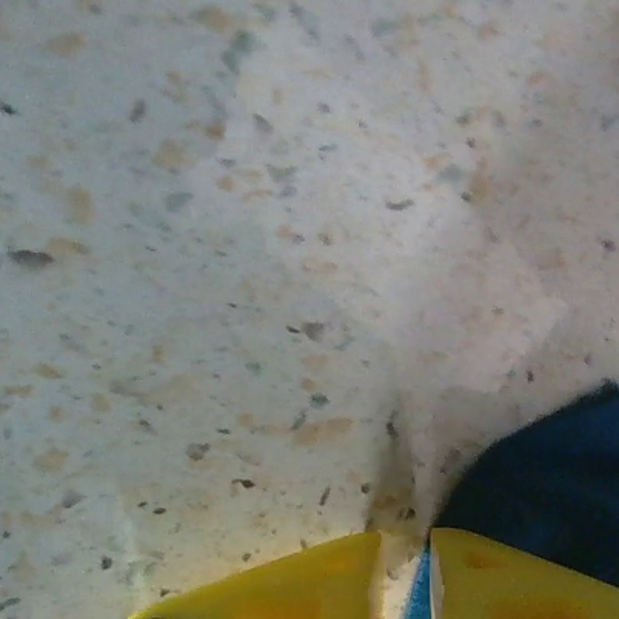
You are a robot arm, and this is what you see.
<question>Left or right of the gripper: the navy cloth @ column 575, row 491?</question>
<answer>That's right.</answer>
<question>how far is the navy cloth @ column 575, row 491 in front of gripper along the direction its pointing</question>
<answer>0.8 cm.</answer>
